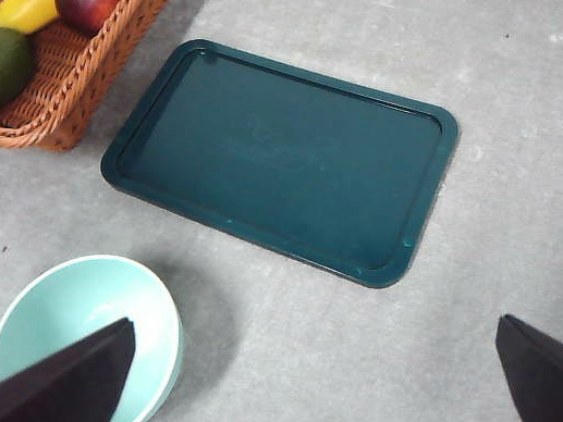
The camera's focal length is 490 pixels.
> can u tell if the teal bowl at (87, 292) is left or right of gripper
Left!
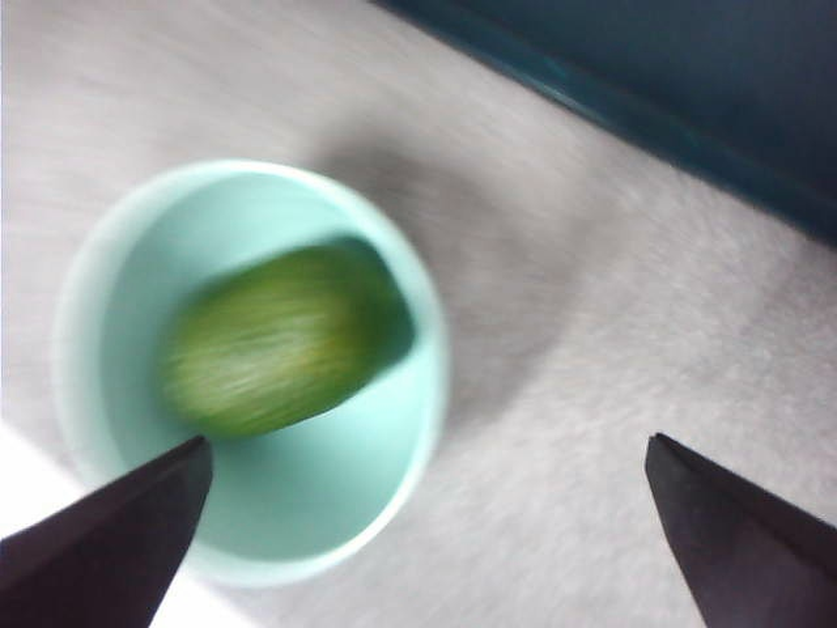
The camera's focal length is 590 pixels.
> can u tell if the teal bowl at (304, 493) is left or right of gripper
Left!
